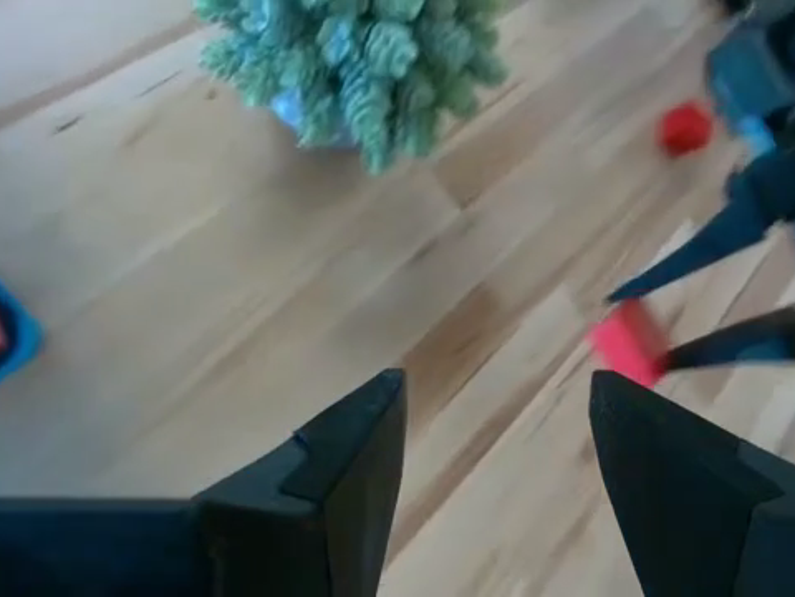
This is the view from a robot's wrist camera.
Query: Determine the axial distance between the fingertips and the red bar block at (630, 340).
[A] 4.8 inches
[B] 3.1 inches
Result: A
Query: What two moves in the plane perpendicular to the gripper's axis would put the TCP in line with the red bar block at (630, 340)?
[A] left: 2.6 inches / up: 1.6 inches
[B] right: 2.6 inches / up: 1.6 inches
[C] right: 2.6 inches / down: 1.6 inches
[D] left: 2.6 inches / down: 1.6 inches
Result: C
